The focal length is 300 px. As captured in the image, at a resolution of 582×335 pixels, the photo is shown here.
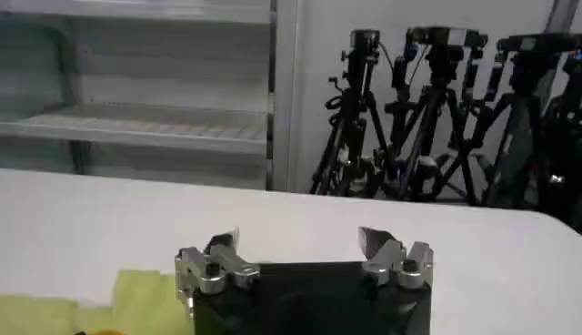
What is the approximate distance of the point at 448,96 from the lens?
37.95 inches

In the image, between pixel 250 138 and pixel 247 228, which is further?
pixel 250 138

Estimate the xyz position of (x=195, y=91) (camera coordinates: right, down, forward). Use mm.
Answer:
(-405, -332, 1222)

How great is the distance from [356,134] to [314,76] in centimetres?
54.0

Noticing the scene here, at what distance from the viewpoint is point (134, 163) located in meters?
1.33

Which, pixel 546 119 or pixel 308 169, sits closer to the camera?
pixel 546 119

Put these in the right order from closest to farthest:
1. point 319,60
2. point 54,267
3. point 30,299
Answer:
point 30,299 → point 54,267 → point 319,60

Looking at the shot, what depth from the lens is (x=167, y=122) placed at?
104.7 centimetres

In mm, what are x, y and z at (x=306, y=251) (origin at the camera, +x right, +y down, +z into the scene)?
(13, 85, 328)

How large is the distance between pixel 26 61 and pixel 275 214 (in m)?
1.22

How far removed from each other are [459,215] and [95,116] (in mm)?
1208

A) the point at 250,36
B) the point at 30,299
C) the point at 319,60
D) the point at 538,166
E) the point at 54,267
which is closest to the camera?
the point at 30,299

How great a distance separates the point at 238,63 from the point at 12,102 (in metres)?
0.79

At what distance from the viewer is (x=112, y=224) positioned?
356 millimetres

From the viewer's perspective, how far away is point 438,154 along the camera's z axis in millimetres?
1141

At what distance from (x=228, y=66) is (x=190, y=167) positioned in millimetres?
464

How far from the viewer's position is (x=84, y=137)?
3.065 ft

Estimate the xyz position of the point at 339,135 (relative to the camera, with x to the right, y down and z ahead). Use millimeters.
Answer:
(140, -118, 939)

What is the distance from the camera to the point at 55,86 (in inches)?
46.71

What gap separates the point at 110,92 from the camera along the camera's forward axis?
4.119ft

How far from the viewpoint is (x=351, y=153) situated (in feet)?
2.98

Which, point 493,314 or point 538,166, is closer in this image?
point 493,314

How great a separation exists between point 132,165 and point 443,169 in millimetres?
1318
